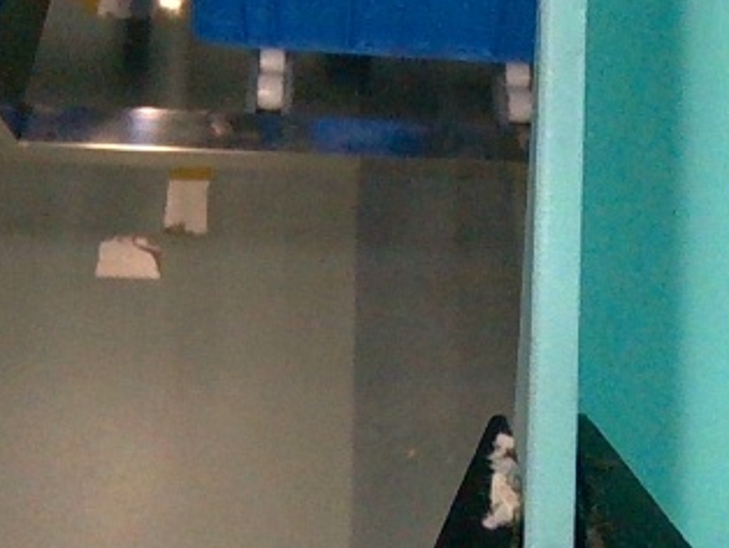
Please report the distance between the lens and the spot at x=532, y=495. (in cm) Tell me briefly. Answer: 7.8 centimeters, roughly.
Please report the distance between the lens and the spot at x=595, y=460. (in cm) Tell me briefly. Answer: 8.3 centimeters, roughly.
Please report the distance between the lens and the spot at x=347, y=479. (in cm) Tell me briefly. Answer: 95.3 centimeters, roughly.
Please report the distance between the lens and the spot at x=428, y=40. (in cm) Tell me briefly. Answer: 80.3 centimeters, roughly.
